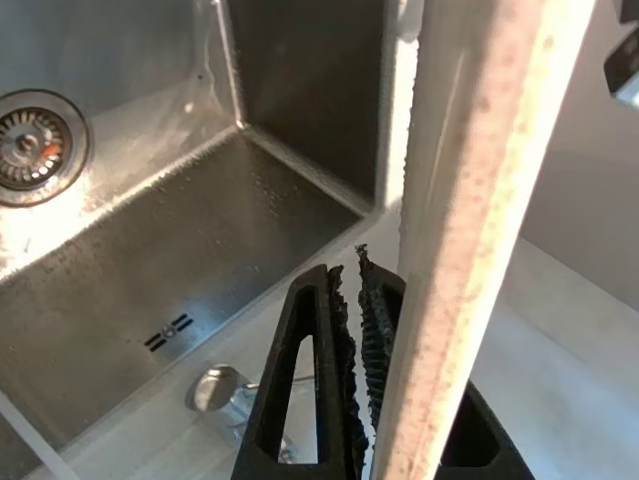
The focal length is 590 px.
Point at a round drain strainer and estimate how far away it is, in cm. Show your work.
Location: (25, 142)
Edges: (26, 90), (26, 205)
Span in the image = 205 − 90 = 115 px
Actual span ≈ 10.9 cm
Depth = focal length × actual span / span in the image = 590 × 10.9 / 115 = 55.9 cm
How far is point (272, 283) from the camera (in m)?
0.596
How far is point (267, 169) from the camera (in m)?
0.674
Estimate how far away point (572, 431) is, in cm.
64.8
